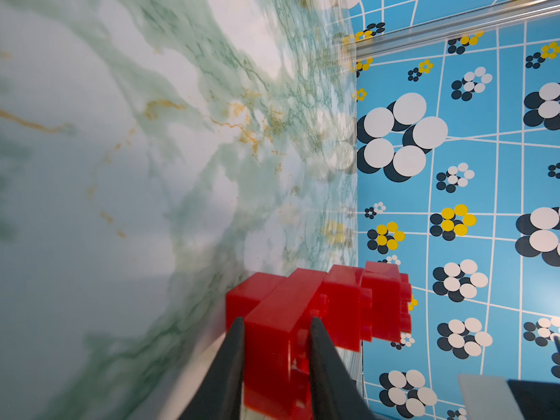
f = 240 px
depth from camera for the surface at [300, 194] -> The surface at [300, 194] sits about 8.4 in away.
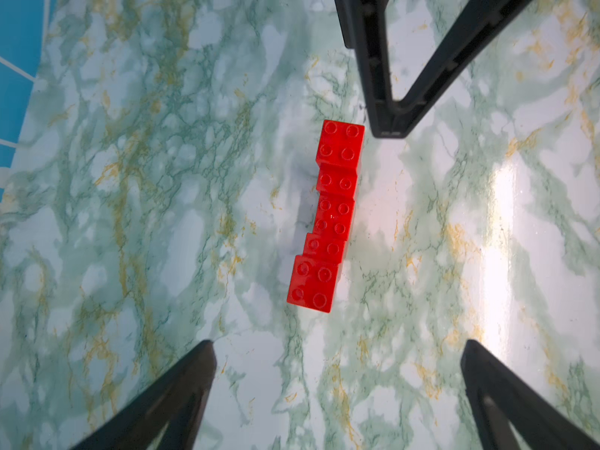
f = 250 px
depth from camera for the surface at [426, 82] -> The surface at [426, 82] sits about 3.2 in away.
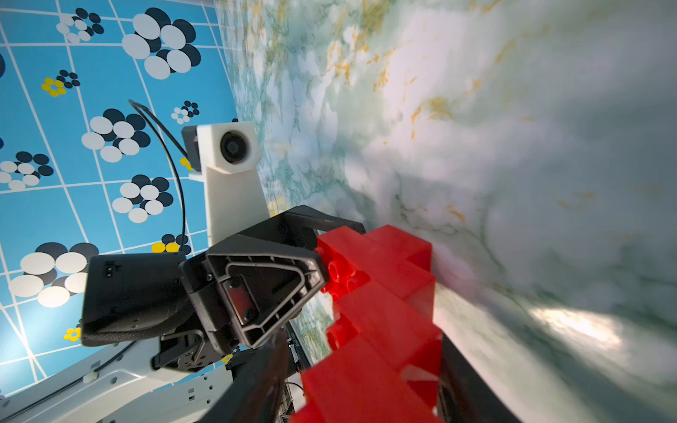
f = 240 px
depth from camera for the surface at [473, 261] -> The surface at [473, 261] sits about 3.8 in away.
